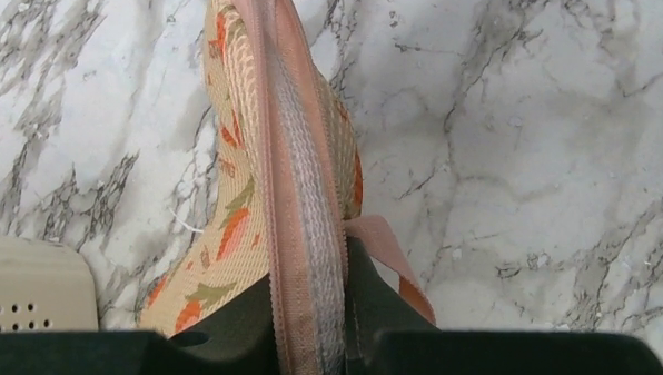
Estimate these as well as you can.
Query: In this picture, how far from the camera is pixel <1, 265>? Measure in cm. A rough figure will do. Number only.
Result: 27
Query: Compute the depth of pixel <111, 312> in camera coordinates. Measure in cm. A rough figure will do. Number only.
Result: 34
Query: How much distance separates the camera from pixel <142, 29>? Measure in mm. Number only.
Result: 368
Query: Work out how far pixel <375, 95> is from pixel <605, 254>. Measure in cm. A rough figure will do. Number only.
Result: 16
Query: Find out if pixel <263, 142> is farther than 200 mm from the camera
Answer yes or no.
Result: no
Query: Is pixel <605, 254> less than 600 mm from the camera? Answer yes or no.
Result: yes
